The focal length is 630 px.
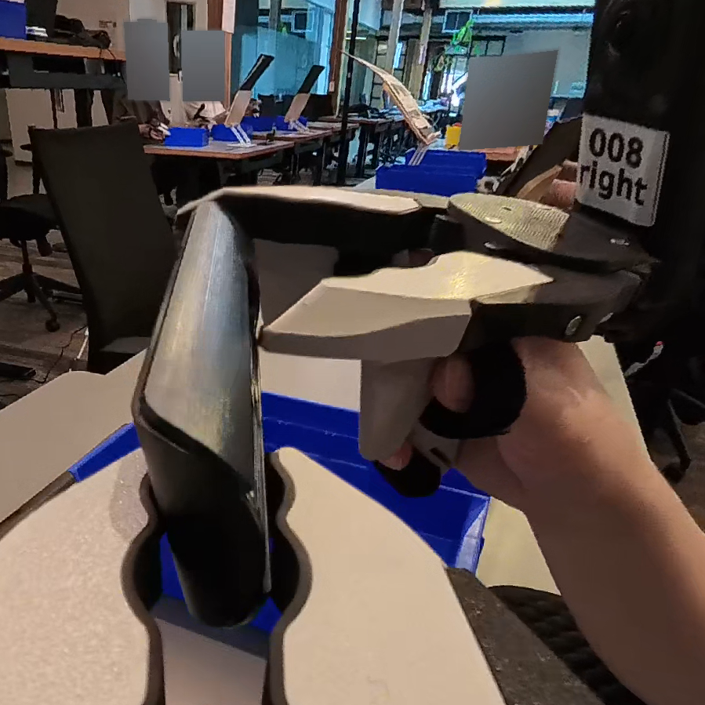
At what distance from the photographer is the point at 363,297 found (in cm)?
17.5

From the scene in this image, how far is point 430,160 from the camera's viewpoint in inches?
102.97

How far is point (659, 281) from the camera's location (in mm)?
265

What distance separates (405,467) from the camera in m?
0.26

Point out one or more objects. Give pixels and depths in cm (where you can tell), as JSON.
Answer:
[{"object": "black remote", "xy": [203, 394], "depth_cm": 9.4}, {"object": "blue bin", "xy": [336, 467]}]

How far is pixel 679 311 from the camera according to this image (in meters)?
2.14

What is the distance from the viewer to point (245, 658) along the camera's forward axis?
0.41 meters

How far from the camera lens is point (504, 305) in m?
0.19

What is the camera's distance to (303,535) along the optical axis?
0.319 ft
